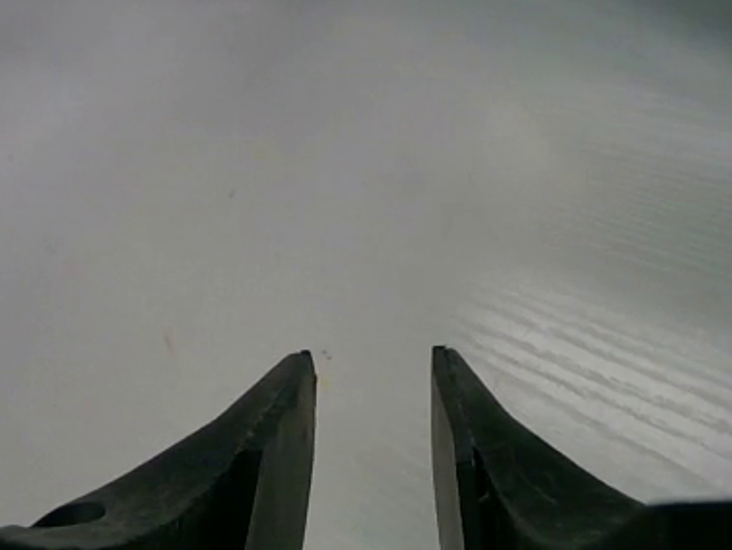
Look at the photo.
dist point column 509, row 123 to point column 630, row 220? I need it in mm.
58
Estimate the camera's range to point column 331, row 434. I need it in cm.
25.0
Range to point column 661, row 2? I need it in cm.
24.9
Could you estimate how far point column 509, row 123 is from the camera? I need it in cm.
26.1
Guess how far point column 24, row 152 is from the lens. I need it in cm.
40.8
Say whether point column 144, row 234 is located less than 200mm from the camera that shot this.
no
